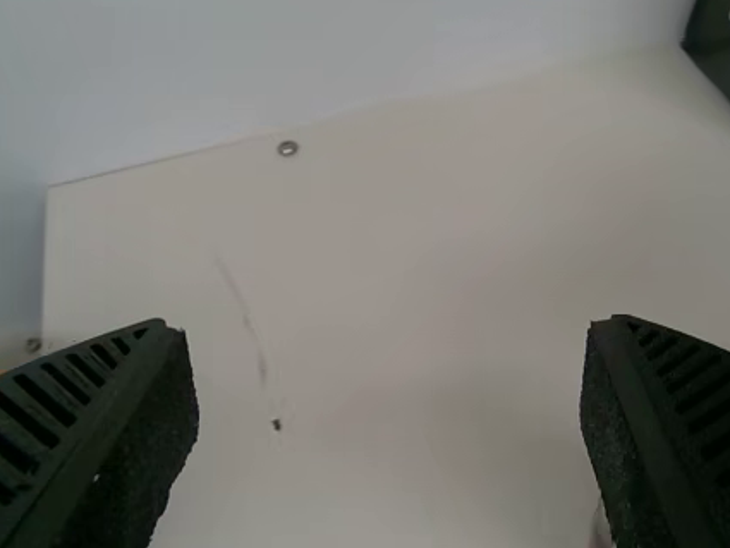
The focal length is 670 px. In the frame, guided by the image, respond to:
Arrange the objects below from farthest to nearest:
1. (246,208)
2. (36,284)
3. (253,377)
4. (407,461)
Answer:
1. (36,284)
2. (246,208)
3. (253,377)
4. (407,461)

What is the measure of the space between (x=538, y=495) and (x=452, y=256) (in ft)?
0.506

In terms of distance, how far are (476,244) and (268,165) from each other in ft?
0.526

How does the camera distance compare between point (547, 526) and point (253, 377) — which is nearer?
point (547, 526)

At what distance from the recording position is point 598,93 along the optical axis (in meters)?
0.483

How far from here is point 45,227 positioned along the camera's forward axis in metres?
0.474

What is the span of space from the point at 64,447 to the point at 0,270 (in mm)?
513

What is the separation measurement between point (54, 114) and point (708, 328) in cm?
42.6

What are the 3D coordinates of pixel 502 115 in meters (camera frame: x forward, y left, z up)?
(0.481, -0.101, 0.115)

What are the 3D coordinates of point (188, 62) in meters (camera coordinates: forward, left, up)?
(0.440, 0.112, 0.135)

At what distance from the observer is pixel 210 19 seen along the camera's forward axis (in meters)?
0.420

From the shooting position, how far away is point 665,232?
1.341 ft

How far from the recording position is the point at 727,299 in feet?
1.236

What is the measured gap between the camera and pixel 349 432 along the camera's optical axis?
1.195ft

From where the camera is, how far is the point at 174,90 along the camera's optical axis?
1.487 ft

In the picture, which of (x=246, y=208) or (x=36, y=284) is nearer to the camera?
(x=246, y=208)

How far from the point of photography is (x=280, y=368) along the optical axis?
391 mm

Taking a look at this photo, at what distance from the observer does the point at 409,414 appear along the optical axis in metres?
0.365

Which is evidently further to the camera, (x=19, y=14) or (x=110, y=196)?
(x=110, y=196)

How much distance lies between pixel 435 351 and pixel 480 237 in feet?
0.280

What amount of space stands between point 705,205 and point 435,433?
233 mm

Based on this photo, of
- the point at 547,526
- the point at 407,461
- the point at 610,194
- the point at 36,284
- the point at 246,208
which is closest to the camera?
the point at 547,526

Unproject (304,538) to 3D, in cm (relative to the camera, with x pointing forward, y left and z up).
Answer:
(33.7, 2.9, -13.2)
